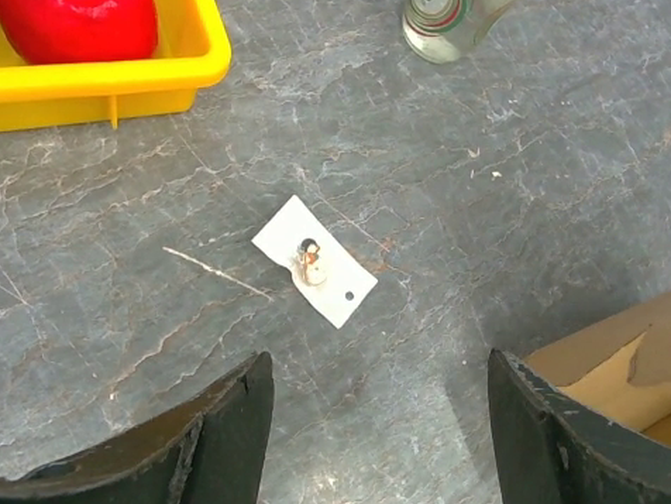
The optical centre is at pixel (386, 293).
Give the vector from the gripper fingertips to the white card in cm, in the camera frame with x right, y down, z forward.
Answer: (-2.3, -2.5, 21.1)
